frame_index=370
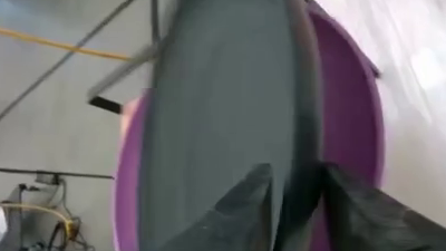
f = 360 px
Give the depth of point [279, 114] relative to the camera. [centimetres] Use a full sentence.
The z-distance from the camera to point [279, 114] is 13.7cm.
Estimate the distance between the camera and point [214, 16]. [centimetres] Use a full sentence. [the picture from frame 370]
Along the camera's viewing axis, point [214, 16] is 19.2cm out.
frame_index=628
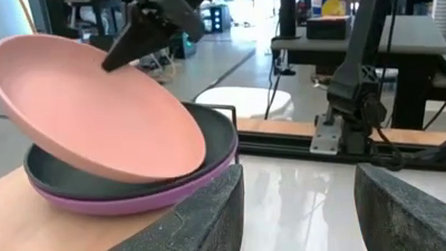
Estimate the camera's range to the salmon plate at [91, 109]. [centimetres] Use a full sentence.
The distance between the lens and the salmon plate at [91, 109] is 36.2cm.
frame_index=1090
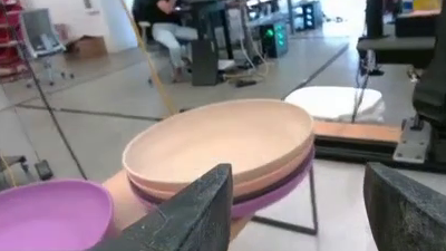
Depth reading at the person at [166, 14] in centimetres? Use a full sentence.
The photo places the person at [166, 14] at a depth of 413.9cm.
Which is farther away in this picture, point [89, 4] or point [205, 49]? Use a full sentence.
Comparing point [205, 49] and point [89, 4], the more distant object is point [89, 4].
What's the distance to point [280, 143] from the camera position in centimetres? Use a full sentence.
Measured from the camera, point [280, 143] is 37.1cm away.
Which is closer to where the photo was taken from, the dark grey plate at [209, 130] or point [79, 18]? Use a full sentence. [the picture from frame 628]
Measured from the camera, the closer of the dark grey plate at [209, 130] and point [79, 18] is the dark grey plate at [209, 130].
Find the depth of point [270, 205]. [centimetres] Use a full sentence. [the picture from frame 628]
From the lens, point [270, 205] is about 54.0cm away.
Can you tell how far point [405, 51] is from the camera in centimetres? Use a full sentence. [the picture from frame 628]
By my estimate, point [405, 51] is 80.7cm from the camera.
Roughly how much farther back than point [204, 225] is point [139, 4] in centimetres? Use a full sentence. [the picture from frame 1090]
Along the optical axis, point [139, 4] is offset behind point [204, 225] by 417.6cm.
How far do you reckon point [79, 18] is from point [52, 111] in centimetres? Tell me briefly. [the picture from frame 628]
Straight-line distance, point [79, 18] to point [52, 111]: 429.6cm.
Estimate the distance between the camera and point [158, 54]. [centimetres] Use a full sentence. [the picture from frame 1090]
The camera is separated from point [158, 54] by 466.8cm.
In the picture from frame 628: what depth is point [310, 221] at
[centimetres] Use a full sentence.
Along the camera's viewing axis, point [310, 221] is 49.5cm out.
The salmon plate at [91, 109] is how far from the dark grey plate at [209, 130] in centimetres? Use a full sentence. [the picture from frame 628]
The estimated distance from the salmon plate at [91, 109] to the dark grey plate at [209, 130] is 11.5cm.
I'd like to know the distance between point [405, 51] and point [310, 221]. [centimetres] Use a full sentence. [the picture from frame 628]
The Euclidean distance from point [405, 51] to point [310, 221] measures 53.7cm.
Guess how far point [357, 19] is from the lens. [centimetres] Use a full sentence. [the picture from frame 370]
Point [357, 19] appears at a camera distance of 34.0cm.
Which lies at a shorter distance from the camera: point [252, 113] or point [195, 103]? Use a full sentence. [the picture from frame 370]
In the comparison between point [252, 113] and point [195, 103], the closer to the camera is point [252, 113].
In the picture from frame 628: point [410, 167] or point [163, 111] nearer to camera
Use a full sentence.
The nearer to the camera, of point [410, 167] and point [163, 111], is point [163, 111].
